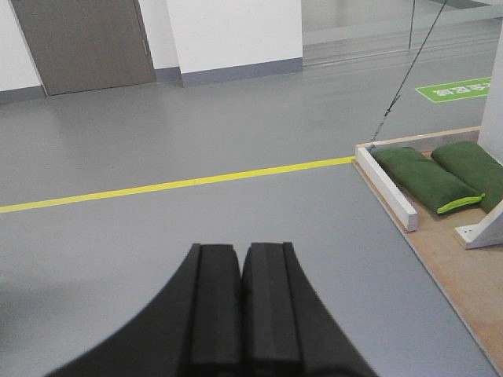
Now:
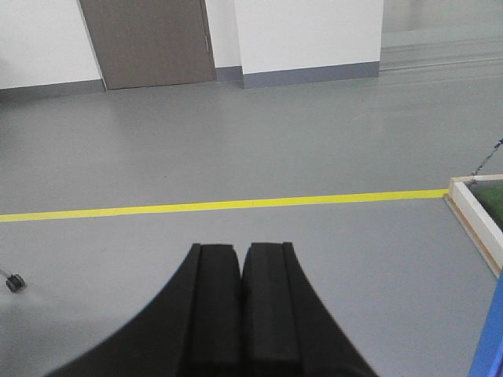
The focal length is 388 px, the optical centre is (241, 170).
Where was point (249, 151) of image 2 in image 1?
[190, 140]
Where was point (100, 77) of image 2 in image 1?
[40, 83]
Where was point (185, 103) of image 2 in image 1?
[128, 103]
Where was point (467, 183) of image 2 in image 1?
[368, 148]
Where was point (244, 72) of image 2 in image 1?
[183, 72]
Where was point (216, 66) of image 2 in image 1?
[155, 68]
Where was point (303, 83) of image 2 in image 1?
[237, 80]
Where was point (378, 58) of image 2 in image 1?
[301, 55]
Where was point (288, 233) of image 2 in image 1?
[225, 202]
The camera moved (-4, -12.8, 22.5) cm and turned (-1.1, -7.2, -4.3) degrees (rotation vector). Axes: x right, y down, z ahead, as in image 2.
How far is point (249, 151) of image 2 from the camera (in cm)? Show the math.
In image 1: (190, 140)
Lens distortion: small
Corrected for the turn = (190, 140) rotated by (1.1, 7.2, 4.3) degrees = (242, 131)
Parallax in y = 131 - 151 = -20 px
Pixels from centre = 131 - 170 = -39 px
Depth = (focal length * move down - pixels from centre * move ahead) / parallax = (388 * (-12.8) - (-39) * 22.5) / (-20) = (-4966.4 - (-877.5)) / (-20) = -4088.9 / (-20) = 204.4 cm
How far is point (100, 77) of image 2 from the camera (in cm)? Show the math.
In image 1: (40, 83)
Lens distortion: small
Corrected for the turn = (40, 83) rotated by (1.1, 7.2, 4.3) degrees = (104, 68)
Parallax in y = 68 - 77 = -9 px, too small to triangulate
Depth ~ 316.8 cm
